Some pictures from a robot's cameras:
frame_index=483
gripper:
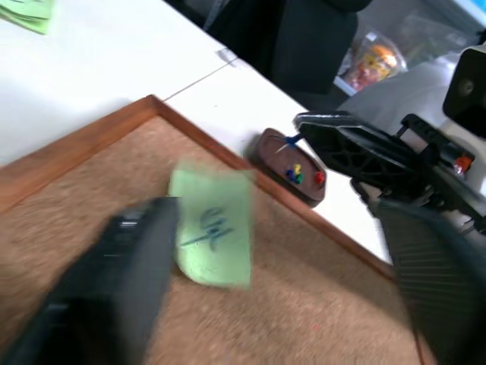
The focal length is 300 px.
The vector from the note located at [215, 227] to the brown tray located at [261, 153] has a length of 12.5 cm.
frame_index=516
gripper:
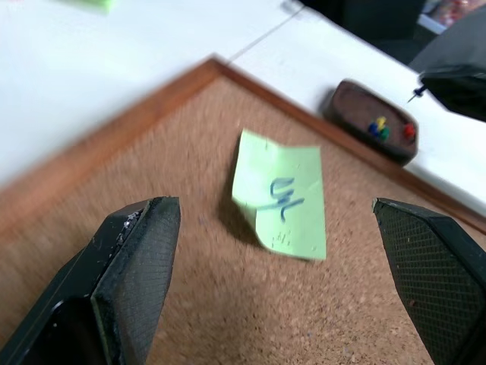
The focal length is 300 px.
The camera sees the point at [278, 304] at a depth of 12.8 cm.
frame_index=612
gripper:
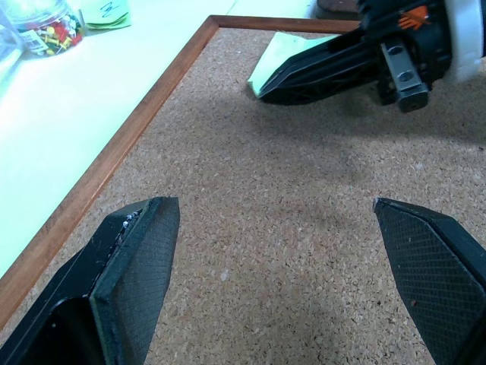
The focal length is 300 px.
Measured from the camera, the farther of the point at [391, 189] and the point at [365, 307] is the point at [391, 189].
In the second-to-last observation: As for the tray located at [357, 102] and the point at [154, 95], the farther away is the tray located at [357, 102].
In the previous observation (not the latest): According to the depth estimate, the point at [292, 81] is 28.0 cm from the camera.
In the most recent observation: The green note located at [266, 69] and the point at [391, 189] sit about 13.1 cm from each other.
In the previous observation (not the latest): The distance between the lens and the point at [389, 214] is 9.2 cm.
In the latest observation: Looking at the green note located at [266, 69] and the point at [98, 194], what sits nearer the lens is the point at [98, 194].
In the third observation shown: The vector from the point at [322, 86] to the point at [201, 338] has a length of 14.9 cm.
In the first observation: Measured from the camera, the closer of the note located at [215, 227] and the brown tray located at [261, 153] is the note.
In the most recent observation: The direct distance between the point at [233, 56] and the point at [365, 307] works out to 21.1 cm.
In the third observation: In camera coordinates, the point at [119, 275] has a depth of 6.0 cm.
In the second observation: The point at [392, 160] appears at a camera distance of 24.8 cm.
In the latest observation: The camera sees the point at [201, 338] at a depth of 12.6 cm.
